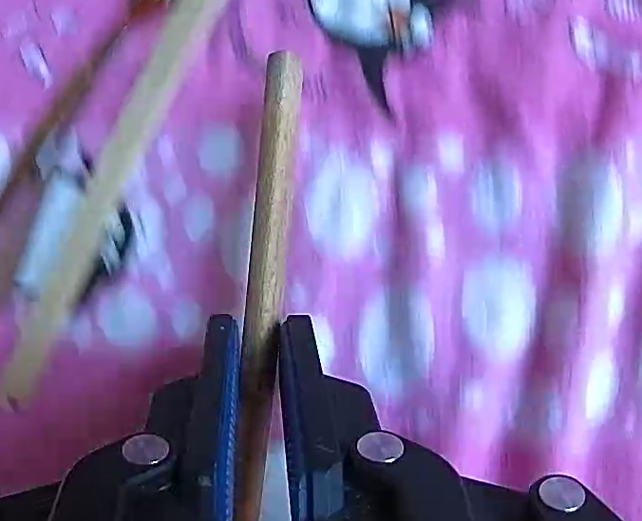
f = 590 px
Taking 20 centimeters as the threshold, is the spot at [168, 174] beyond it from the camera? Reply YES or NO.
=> NO.
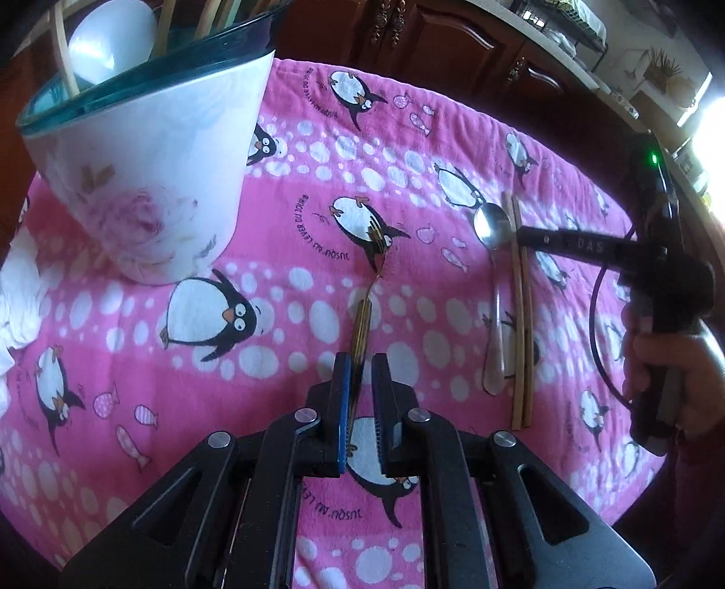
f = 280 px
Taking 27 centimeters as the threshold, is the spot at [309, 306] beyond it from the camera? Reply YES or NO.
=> NO.
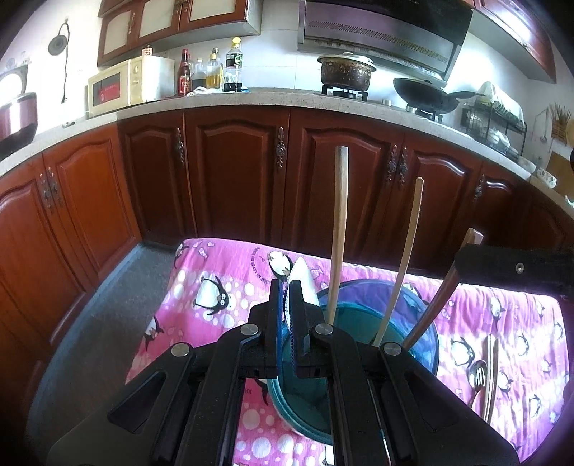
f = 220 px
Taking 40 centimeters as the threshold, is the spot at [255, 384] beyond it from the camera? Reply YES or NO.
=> NO.
